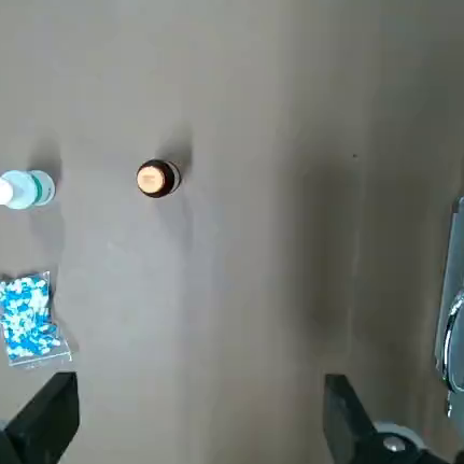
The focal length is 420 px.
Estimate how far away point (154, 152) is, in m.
0.550
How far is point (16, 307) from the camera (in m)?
0.579
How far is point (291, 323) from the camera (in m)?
0.587
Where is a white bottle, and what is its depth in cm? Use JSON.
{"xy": [16, 190], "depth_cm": 47.5}
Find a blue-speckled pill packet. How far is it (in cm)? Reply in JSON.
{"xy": [36, 343], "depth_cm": 59.1}
